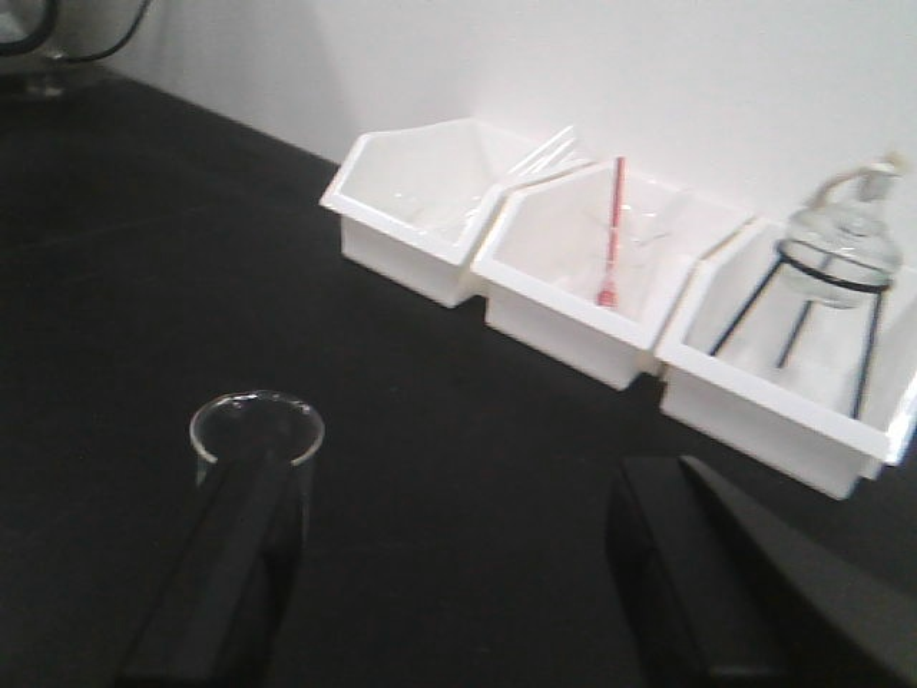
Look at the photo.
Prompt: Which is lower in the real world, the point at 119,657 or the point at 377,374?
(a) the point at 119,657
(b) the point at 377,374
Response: (b) the point at 377,374

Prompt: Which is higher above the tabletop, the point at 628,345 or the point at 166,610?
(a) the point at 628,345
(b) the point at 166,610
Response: (b) the point at 166,610

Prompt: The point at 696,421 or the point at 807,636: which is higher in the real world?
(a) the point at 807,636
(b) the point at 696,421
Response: (a) the point at 807,636

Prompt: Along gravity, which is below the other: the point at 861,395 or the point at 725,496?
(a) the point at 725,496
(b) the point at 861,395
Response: (b) the point at 861,395

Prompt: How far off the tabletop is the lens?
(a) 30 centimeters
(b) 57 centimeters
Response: (a) 30 centimeters

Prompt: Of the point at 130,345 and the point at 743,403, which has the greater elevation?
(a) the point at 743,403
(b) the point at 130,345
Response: (a) the point at 743,403

